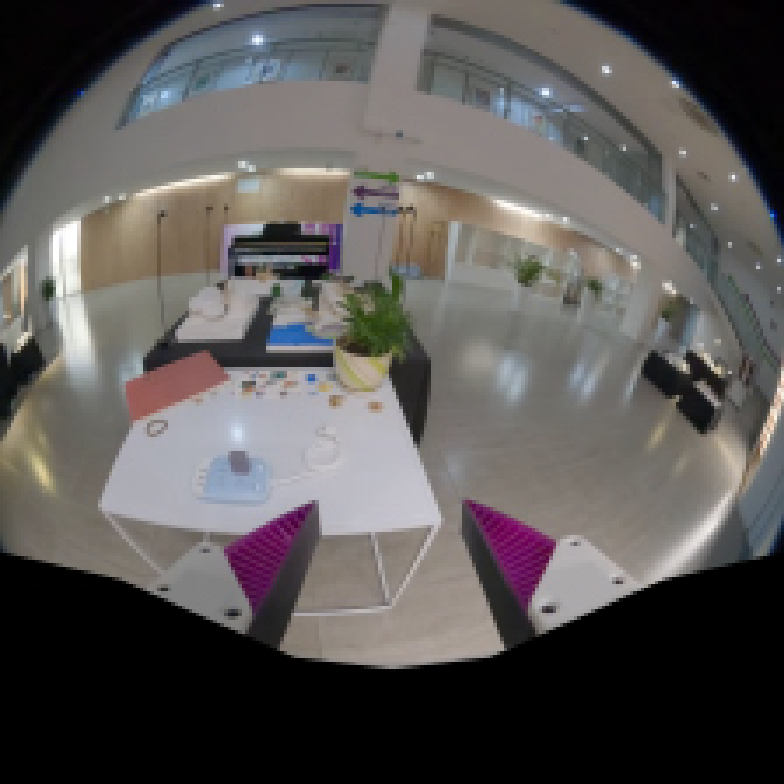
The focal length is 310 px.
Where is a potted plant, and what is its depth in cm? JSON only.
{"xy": [376, 334], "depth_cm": 83.4}
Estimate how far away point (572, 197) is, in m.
3.569
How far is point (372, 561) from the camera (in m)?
1.278
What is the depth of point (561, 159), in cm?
309.6
